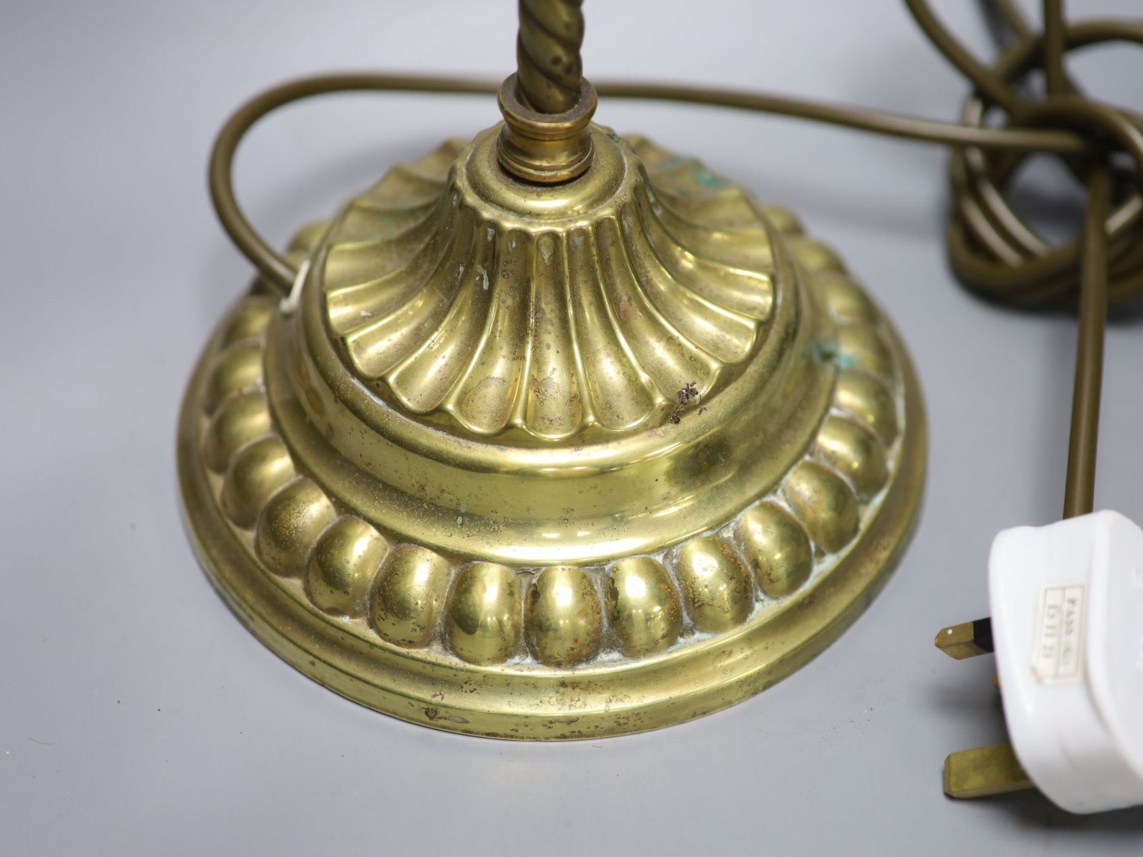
Let me know the depth of the white plug at pixel (1085, 669).

13.1 inches

Is the gap between the camera and the fuse label on plug at pixel (1059, 633) smaller than 30 inches?

yes

Determine whether the surface at (1114, 124) is located at a distance greater than 7.1 inches from the camera.

yes

Along the viewing direction, how far away is the plug pin at pixel (983, 771)?

14.4 inches

Please give distance of the plug pin at pixel (983, 771) from the fuse label on plug at pixel (1059, 633).

1.4 inches

As seen in the photo, which lies farther from the camera: the surface at (632, 562) or the surface at (948, 385)?

the surface at (948, 385)

Can you tell how far the surface at (194, 712) is from the camera?

15.0 inches

What distance separates the white plug at pixel (1085, 669) from the surface at (632, 562)?

3.3 inches

